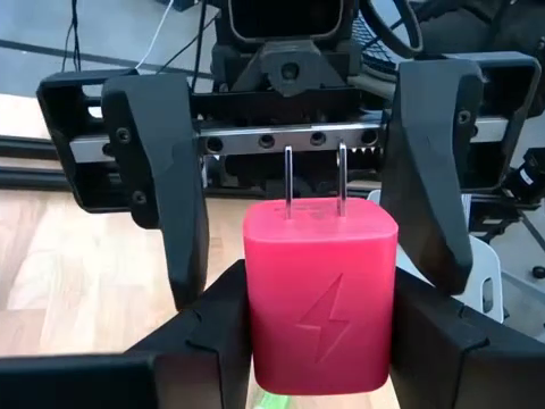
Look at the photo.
Operator: Camera distance of the spot at pixel <50, 351>? Tell me briefly.
Robot: Looks like 34.0 centimeters.
Operator: Camera distance of the red plug-in charger block @ <321, 295>? Tell me briefly.
Robot: Looks like 7.5 centimeters.
Operator: Camera distance of the spot at pixel <214, 377>? Tell me briefly.
Robot: Looks like 5.8 centimeters.
